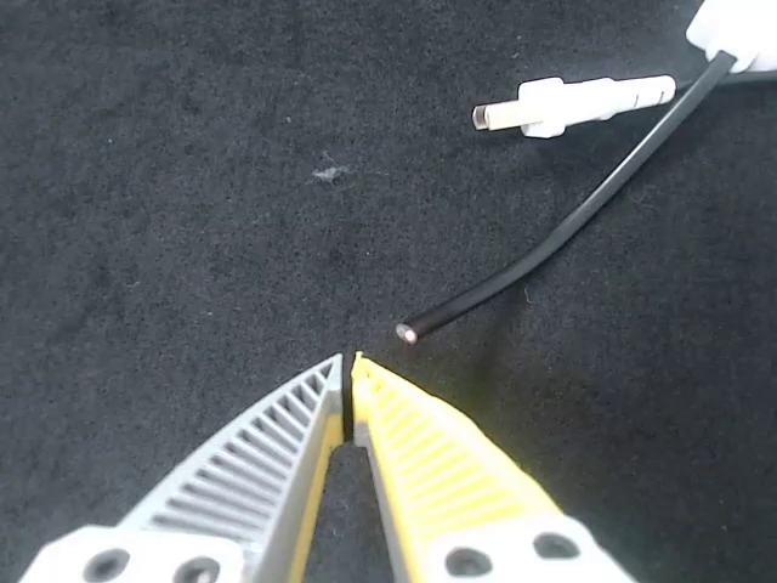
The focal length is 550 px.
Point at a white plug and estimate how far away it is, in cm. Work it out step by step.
Position in the image: (549, 106)
Endpoints: (474, 120), (675, 87)
Apparent span = √((675 − 474)² + (120 − 87)²) = 204 px
True span ≈ 5.4 cm
Depth = focal length × true span ÷ apparent span = 550 × 5.4 ÷ 204 = 14.6 cm
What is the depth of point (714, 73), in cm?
14.7
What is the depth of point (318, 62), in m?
0.172
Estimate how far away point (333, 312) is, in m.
0.153
